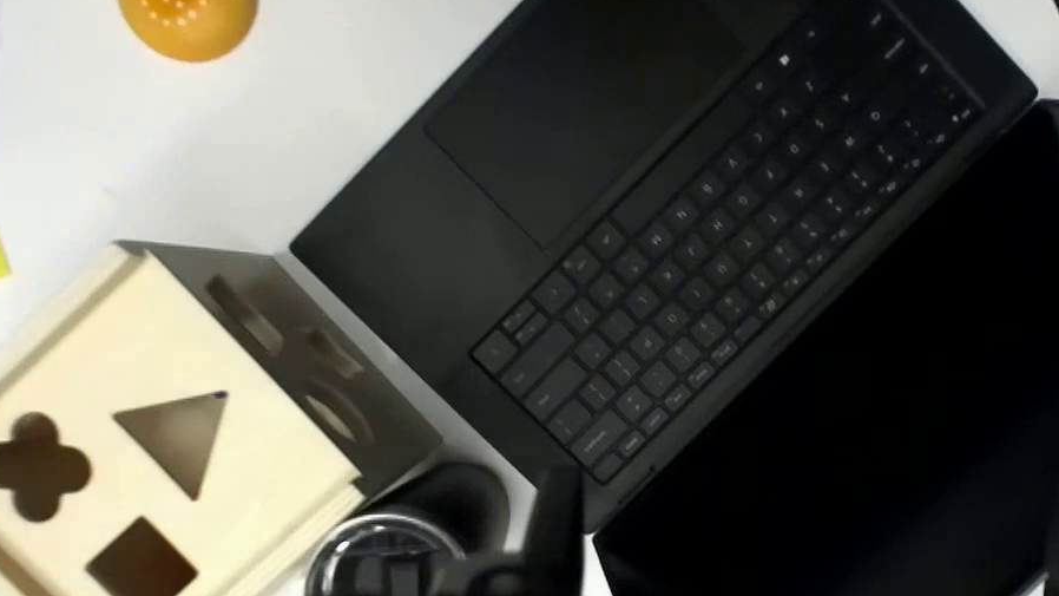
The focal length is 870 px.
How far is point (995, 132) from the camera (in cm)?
46.0
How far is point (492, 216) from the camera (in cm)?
45.6
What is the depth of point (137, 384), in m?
0.349
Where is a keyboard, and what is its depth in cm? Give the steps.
Location: (847, 107)
Edge pixels: (538, 420), (918, 38)
Apparent span = √((918 - 538)² + (420 - 38)²) = 539 px
Physical span ≈ 28.3 cm
Depth = focal length × physical span / apparent span = 870 × 28.3 / 539 = 45.7 cm
